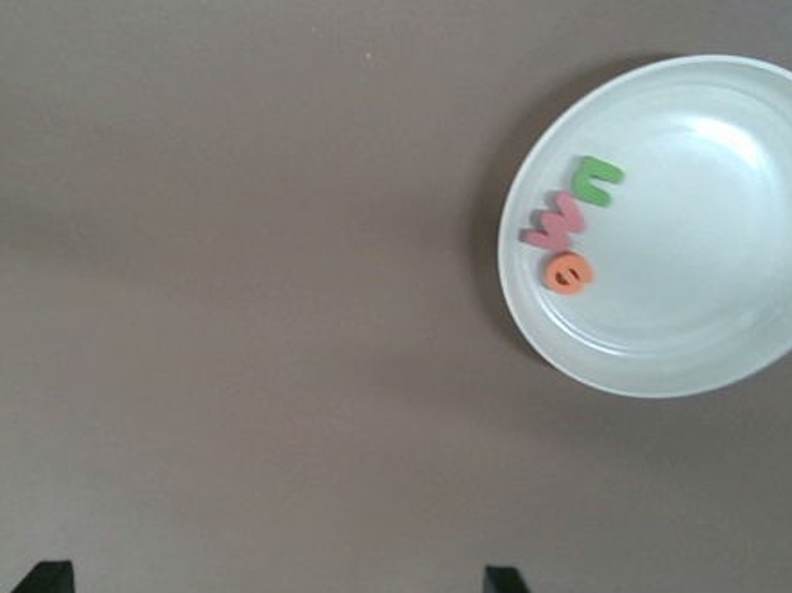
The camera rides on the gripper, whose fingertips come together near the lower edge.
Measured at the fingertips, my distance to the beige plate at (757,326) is 37.1 centimeters.
